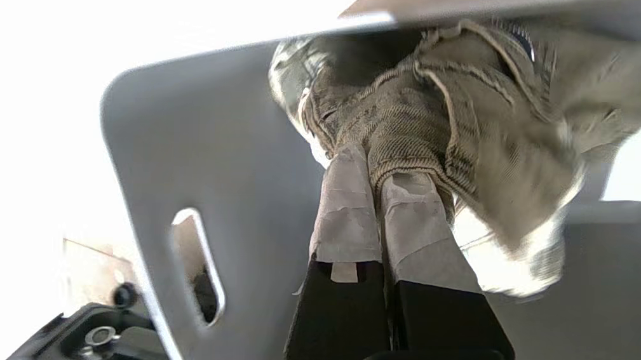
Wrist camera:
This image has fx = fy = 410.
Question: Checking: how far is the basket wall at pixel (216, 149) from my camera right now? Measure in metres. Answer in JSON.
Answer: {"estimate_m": 0.263}

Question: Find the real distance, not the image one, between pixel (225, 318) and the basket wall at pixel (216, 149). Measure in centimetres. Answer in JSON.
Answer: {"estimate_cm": 11.6}

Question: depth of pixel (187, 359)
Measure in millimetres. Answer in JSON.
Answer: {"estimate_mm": 241}

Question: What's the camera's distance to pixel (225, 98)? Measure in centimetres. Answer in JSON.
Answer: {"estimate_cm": 26.4}

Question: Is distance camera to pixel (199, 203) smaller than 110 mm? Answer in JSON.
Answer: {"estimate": false}

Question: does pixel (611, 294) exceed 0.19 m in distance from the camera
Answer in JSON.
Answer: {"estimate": true}

